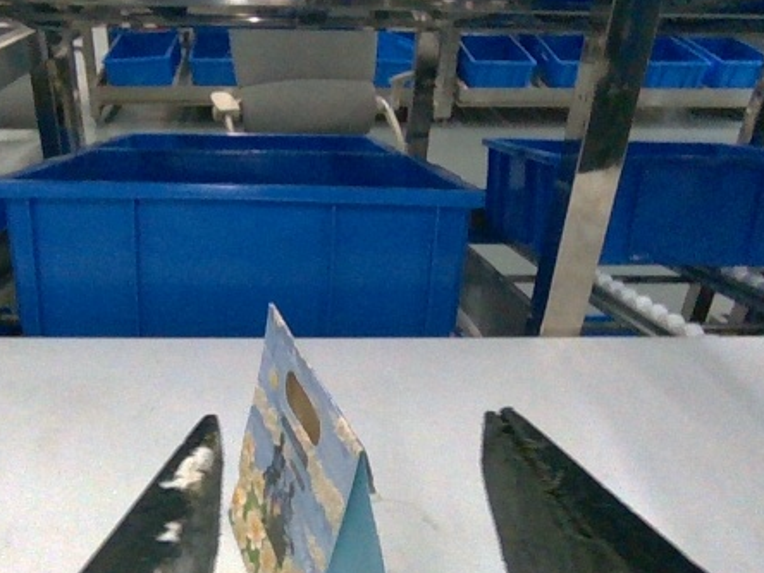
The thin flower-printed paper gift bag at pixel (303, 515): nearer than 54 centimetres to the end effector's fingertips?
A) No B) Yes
B
